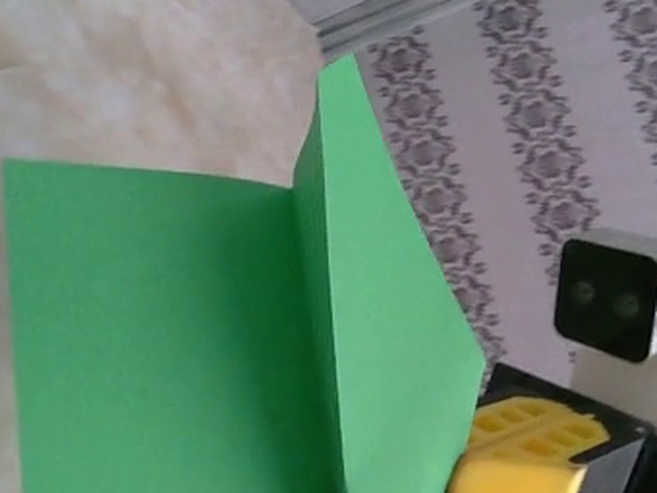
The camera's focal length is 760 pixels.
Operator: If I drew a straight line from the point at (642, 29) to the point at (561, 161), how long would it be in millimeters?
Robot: 162
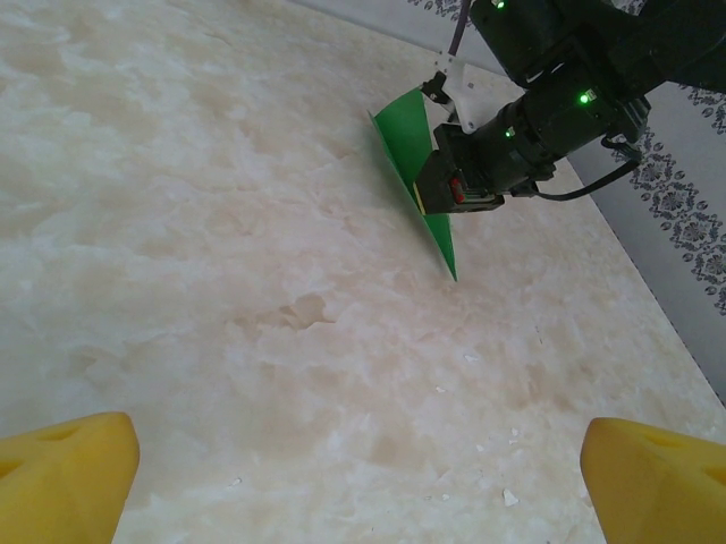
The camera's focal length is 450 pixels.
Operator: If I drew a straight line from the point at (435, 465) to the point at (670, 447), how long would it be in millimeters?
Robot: 275
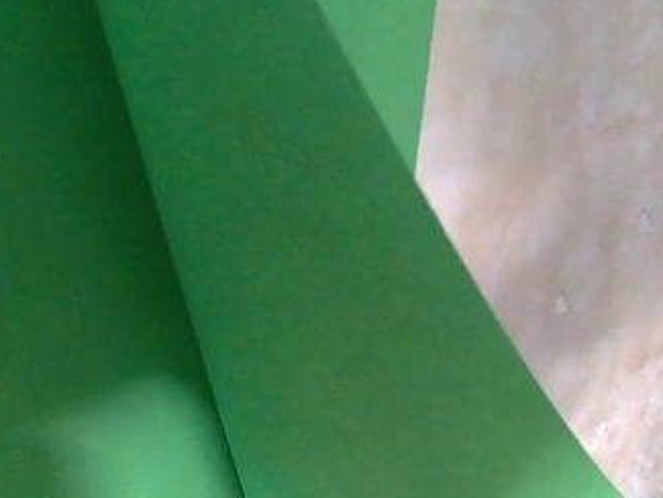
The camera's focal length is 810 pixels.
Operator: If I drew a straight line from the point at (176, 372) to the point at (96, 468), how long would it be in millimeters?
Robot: 16
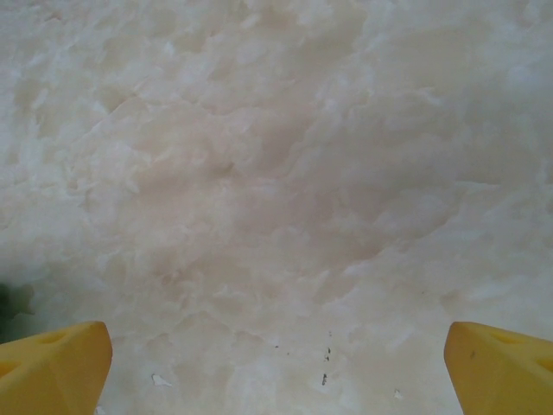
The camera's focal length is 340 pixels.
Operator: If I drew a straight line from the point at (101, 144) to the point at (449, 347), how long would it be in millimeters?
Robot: 310
